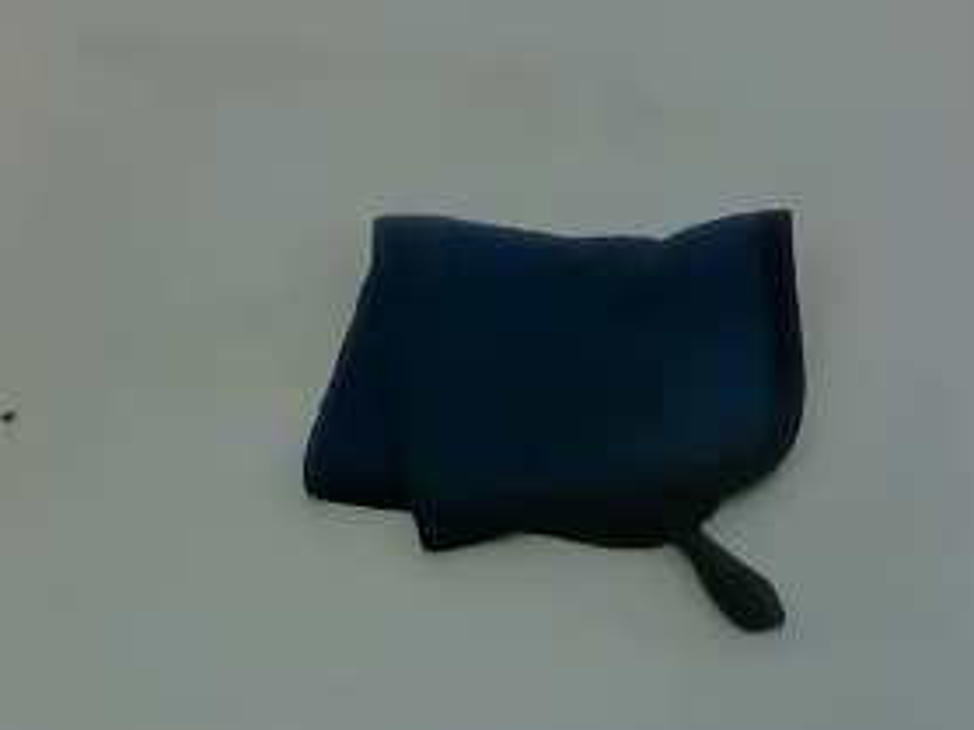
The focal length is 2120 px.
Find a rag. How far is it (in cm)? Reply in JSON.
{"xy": [560, 375], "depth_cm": 58.0}
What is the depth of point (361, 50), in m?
0.69
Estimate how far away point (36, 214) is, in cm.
65.3
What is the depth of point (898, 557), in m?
0.56
